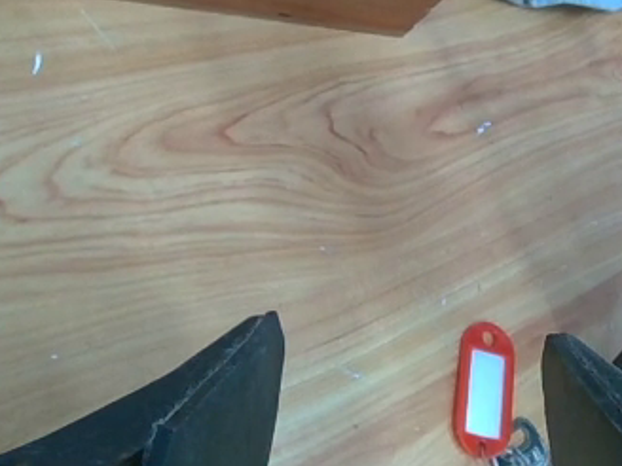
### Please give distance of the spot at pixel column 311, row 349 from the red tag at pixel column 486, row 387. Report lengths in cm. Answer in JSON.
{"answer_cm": 6.6}

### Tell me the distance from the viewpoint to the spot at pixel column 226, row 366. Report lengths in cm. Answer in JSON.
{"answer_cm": 11.6}

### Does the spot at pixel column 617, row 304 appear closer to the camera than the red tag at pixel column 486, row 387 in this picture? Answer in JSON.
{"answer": false}

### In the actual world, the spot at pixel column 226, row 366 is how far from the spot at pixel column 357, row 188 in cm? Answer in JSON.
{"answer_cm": 15.3}

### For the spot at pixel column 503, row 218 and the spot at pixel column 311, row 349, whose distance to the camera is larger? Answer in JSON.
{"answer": "spot at pixel column 503, row 218"}

